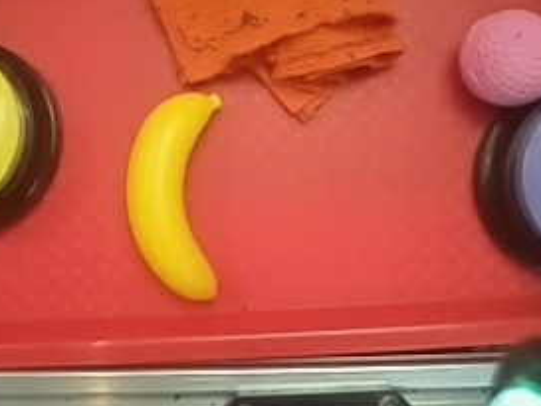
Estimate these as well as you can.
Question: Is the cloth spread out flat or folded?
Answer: The cloth is folded and rumpled.

Question: What's the depth to the surface at (141, 385) (inches)?
Answer: 10.6

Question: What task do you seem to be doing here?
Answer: Probably picking up objects from a tray

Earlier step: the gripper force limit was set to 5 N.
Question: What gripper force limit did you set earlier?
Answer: 5 N

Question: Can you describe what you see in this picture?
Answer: A yellow toy banana lies on a red tray along with a frayed orange cloth, a pink dimpled ball, and two round black-rimmed objects, one yellow and one blue, partly in view at the sides.

